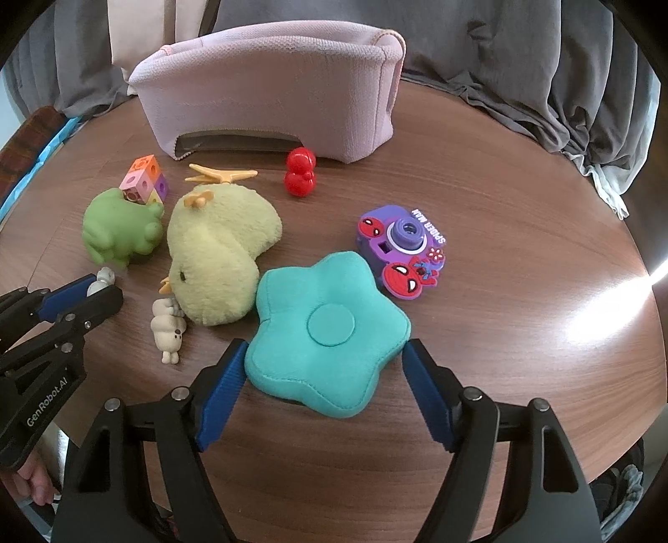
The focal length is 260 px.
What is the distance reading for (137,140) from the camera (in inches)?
9.70

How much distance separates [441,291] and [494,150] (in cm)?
25.2

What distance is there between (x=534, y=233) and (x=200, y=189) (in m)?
0.272

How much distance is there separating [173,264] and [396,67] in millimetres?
193

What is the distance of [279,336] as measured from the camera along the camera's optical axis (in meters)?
0.106

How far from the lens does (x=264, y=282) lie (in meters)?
0.120

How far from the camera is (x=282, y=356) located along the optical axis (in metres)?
0.101

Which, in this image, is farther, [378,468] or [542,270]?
[542,270]

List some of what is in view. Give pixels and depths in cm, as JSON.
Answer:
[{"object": "basket", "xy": [271, 84], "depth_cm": 13.8}, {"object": "teal star cushion", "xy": [330, 326], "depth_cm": 10.9}]

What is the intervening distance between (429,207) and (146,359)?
22.4 cm

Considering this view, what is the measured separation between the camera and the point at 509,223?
0.612 ft

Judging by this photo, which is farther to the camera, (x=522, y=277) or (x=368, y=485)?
(x=522, y=277)

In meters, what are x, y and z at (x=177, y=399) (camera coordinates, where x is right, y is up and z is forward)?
(-0.049, -0.042, 0.066)

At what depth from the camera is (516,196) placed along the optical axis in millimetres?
210

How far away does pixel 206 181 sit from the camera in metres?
0.137

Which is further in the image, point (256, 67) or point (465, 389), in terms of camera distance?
point (256, 67)

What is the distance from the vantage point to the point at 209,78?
0.430ft

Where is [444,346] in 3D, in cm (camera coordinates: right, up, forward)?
(6.7, -4.3, 13.0)
